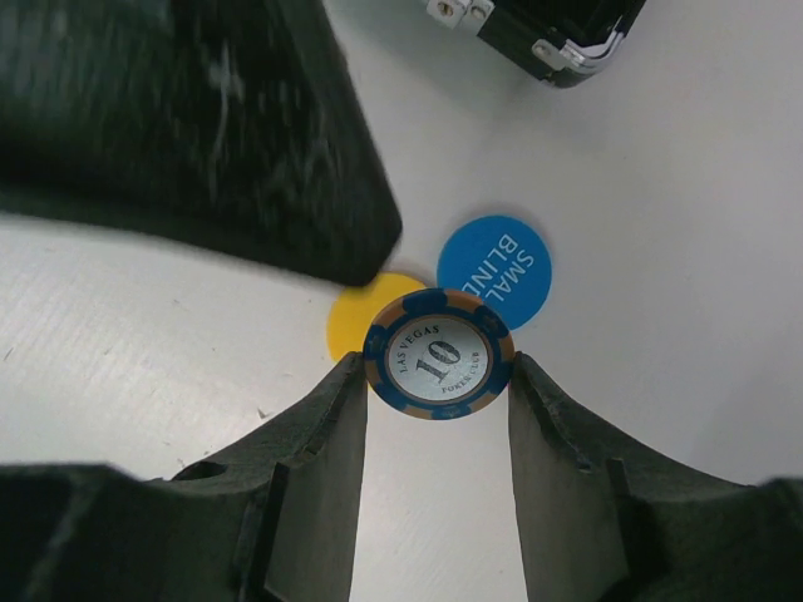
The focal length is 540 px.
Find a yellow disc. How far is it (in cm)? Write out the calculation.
Location: (358, 306)
Endpoints: (327, 344), (399, 274)
Span in pixels = sqrt((399 - 327)**2 + (344 - 274)**2) = 100 px
Actual span ~ 4.1 cm
Depth = focal length * actual span / span in pixels = 540 * 4.1 / 100 = 22.1 cm
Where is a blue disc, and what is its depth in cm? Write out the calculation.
Location: (494, 264)
Endpoints: (452, 237), (547, 293)
Span in pixels = sqrt((547 - 452)**2 + (293 - 237)**2) = 110 px
Actual span ~ 4.8 cm
Depth = focal length * actual span / span in pixels = 540 * 4.8 / 110 = 23.6 cm
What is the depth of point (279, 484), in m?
0.064
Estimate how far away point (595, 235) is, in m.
0.242
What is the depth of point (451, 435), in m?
0.241
